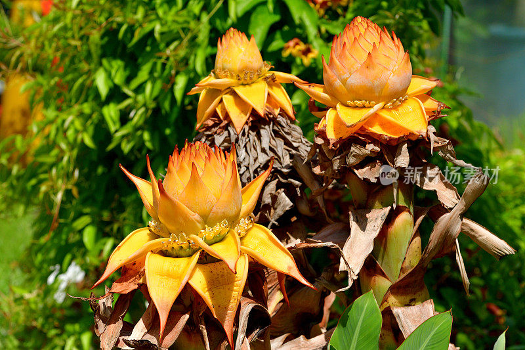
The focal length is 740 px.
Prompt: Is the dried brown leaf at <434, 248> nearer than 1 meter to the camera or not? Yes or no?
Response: yes

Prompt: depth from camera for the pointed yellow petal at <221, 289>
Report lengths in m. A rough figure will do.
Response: approximately 0.60 meters

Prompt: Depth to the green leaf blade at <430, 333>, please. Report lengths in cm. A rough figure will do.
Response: approximately 62 centimeters

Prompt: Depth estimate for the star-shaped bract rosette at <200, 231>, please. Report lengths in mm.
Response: approximately 603 millimeters

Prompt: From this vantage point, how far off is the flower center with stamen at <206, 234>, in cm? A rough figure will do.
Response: approximately 60 centimeters

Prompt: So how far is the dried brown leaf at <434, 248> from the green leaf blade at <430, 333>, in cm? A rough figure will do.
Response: approximately 7 centimeters

